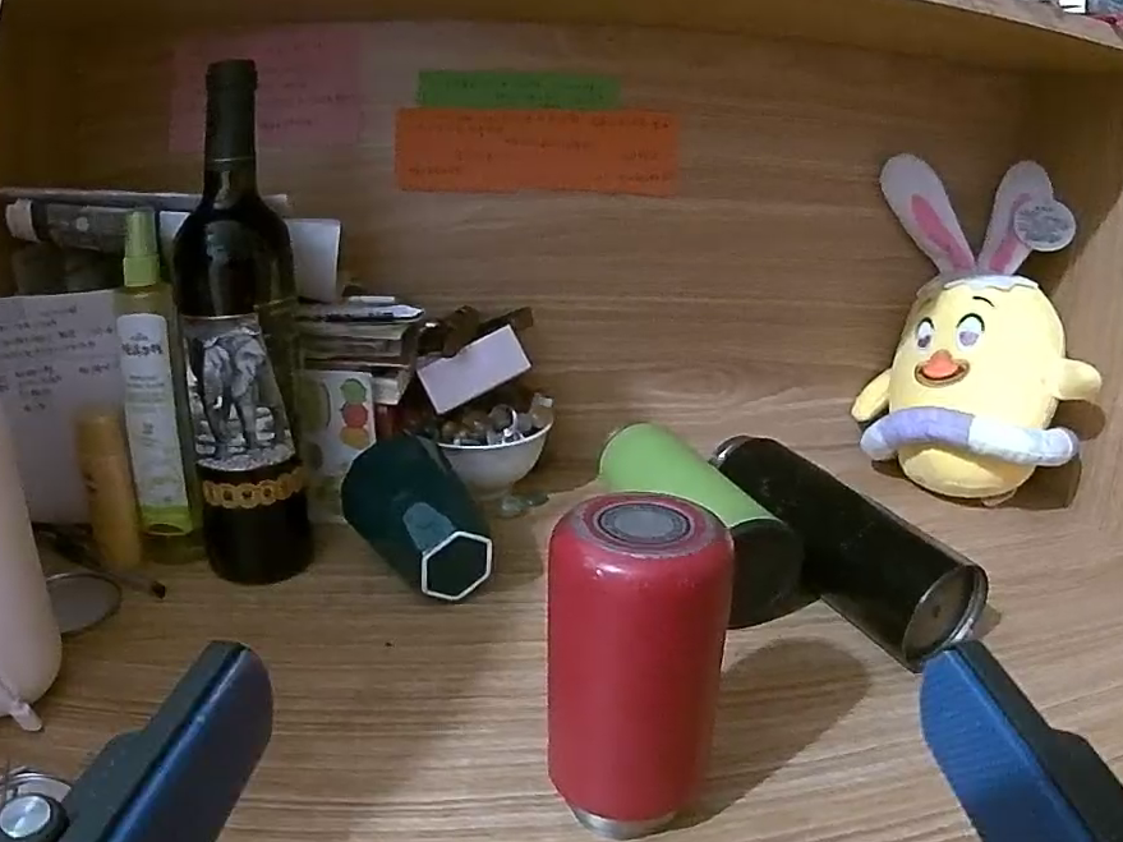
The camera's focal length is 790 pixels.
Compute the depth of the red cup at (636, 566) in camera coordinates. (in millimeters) 228
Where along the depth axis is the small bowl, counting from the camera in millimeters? 524
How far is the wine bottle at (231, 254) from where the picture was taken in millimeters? 372
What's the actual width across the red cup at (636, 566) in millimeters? 56
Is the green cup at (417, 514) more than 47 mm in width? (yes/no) Yes.
